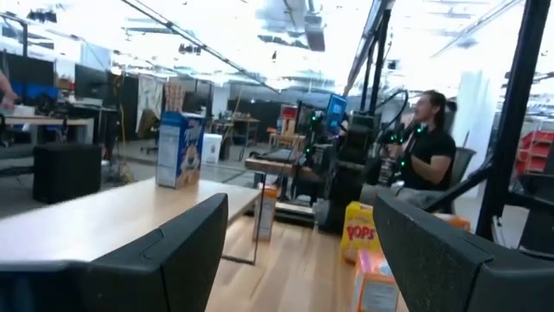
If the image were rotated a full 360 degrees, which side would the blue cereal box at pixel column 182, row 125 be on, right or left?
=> left
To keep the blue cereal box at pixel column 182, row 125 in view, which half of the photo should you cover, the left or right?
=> right
